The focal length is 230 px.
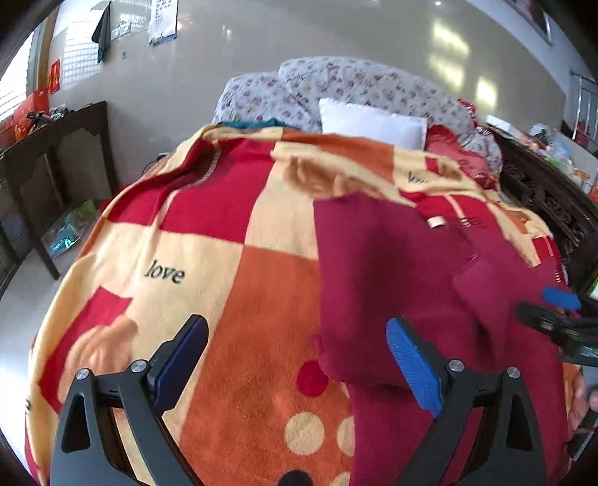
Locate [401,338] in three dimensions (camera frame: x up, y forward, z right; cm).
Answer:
(-4.0, 9.2, 4.7)

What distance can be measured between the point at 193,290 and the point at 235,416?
0.119 metres

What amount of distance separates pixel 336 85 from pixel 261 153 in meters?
0.592

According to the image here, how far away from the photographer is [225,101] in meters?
0.708

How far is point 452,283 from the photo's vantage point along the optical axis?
0.213 metres

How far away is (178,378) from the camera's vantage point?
0.071m

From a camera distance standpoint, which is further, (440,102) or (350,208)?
(440,102)

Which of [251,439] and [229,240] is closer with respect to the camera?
[251,439]

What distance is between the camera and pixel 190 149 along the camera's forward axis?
0.364 meters

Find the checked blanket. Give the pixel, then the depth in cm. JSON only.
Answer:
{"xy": [231, 239], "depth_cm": 24.3}

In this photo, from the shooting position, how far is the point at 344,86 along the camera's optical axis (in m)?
0.681

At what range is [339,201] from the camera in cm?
25.2

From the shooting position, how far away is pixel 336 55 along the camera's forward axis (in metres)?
0.739

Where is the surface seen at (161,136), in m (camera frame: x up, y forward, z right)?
(0.685, 1.068, -0.812)

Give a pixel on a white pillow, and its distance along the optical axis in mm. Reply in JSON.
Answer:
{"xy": [370, 121], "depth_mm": 665}

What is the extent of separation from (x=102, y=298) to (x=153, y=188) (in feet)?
0.616

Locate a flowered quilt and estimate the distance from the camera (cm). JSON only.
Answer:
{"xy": [359, 82], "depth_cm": 67.1}

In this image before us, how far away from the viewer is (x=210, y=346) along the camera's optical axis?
0.167 metres

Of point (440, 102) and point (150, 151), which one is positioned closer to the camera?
point (440, 102)

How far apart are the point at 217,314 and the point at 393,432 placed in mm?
182

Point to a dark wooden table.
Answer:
[56,164]
